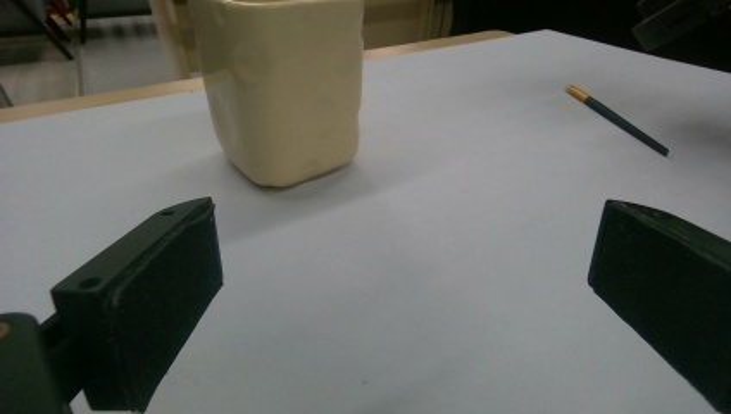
Q: Which is the closer of the two, the point at (x=76, y=112) or the point at (x=37, y=232)?
A: Looks like the point at (x=37, y=232).
Q: How far do you reckon the point at (x=37, y=232) is from the point at (x=711, y=294), in inches? A rough figure will do.
A: 11 in or so.
Q: Determine whether the point at (x=314, y=340) is located at a distance greater than 3 in from the camera. Answer yes or no.
A: Yes
Q: Ranking the point at (x=643, y=66) and the point at (x=711, y=294) by distance from the camera, which comes out farther?
A: The point at (x=643, y=66) is the more distant one.
Q: Find the depth of the point at (x=637, y=157). Use inches. A rough figure will do.
A: It's roughly 12 in from the lens.
Q: How far back from the lens is the point at (x=343, y=249), in inches? A rough figure will do.
A: I'd say 8 in.
